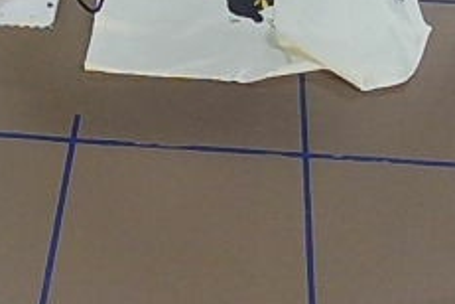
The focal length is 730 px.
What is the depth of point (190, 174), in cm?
121.7
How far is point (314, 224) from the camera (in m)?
1.162
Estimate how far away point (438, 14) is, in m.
1.445
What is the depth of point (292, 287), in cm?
109.9
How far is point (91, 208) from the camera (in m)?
1.180
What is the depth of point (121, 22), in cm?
140.4
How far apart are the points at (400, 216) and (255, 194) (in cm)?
23.7
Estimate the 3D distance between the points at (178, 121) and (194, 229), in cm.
22.3
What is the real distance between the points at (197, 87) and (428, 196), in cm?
43.8
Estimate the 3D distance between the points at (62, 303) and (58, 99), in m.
0.394
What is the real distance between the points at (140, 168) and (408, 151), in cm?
46.0
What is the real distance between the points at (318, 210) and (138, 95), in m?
0.380
